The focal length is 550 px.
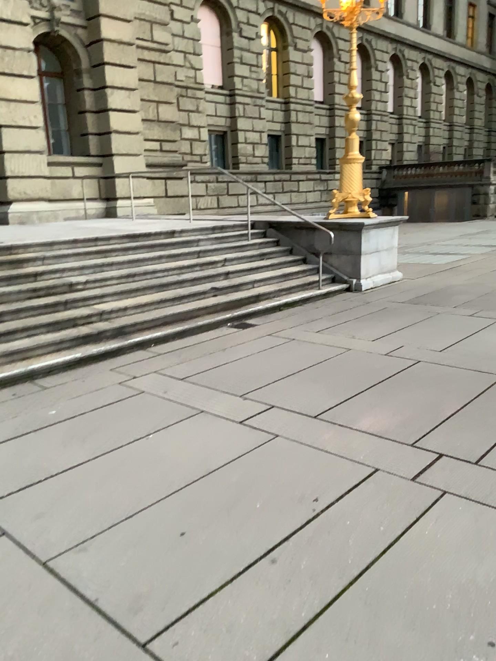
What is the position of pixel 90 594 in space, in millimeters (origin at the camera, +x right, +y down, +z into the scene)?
(-645, 1115, 2258)

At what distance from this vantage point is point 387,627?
2.01 meters

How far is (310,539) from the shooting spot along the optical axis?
255cm

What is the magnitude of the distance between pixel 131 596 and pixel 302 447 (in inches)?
61.5

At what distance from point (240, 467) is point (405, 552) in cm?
114

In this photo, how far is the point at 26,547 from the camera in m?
2.59

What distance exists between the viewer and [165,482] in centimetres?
313

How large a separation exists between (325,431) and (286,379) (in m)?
1.12

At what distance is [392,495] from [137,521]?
133 centimetres

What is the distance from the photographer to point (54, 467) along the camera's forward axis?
338 centimetres

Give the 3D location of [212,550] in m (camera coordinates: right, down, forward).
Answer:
(-0.16, 1.04, 2.50)

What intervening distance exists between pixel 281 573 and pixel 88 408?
2476mm

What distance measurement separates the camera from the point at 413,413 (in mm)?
3973

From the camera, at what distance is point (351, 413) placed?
13.2 ft

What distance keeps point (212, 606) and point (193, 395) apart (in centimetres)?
247

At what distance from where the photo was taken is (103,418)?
13.5ft

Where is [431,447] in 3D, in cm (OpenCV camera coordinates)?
(116, 77, 344)

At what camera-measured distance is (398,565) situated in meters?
2.35
